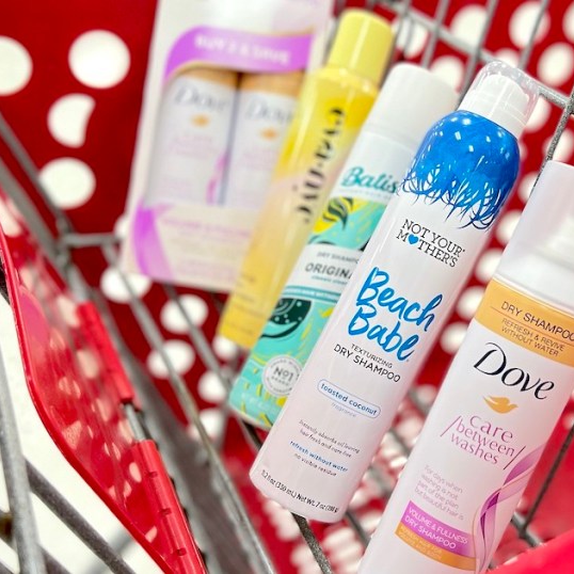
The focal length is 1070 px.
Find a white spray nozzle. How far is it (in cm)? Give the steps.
Position in the image: (503, 96)
Opposite edges: (473, 81), (531, 112)
Span in the image = sqrt((531 - 473)^2 + (112 - 81)^2) = 66 px
Real span ≈ 3.1 cm
Distance from the camera = focal length * real span / span in the image = 1070 * 3.1 / 66 = 50.3 cm
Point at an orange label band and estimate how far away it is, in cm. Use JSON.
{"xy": [537, 324], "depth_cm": 47.4}
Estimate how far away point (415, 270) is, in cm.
51.0
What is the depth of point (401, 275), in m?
0.512
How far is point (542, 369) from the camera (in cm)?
47.9
